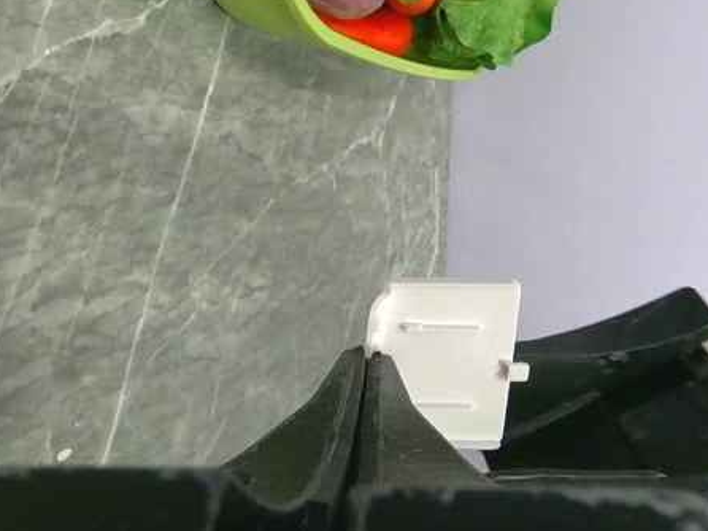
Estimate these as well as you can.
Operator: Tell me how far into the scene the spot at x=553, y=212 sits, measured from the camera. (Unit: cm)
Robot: 72 cm
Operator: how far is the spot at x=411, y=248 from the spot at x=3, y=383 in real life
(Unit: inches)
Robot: 17 in
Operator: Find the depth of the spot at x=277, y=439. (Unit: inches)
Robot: 4 in
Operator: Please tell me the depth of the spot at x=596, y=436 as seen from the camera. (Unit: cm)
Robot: 22 cm
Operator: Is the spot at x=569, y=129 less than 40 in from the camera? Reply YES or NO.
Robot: YES
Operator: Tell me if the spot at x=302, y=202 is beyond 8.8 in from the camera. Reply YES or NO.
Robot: YES
